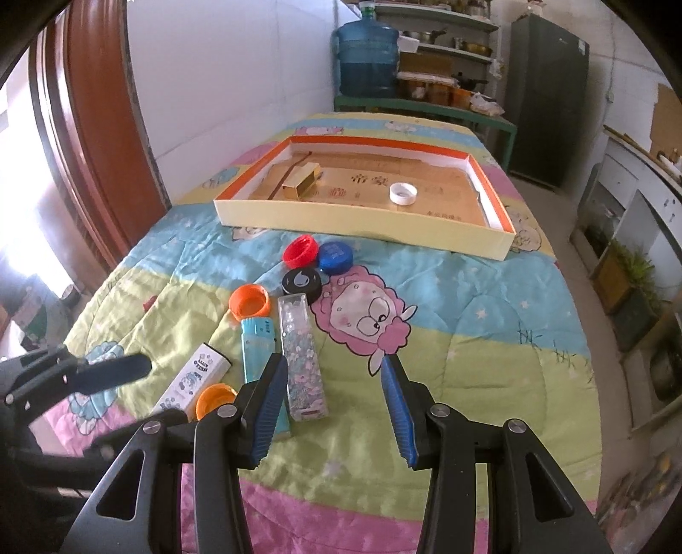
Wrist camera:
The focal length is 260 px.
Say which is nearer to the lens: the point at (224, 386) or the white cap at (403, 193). the point at (224, 386)
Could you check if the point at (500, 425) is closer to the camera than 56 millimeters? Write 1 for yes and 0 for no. 0
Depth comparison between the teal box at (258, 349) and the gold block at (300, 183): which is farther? the gold block
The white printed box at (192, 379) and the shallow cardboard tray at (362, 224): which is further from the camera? the shallow cardboard tray
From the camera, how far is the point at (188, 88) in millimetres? 260 millimeters
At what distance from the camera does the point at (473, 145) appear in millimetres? 476 millimeters
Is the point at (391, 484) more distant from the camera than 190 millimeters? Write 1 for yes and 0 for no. 0
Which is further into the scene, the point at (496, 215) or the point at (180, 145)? the point at (180, 145)
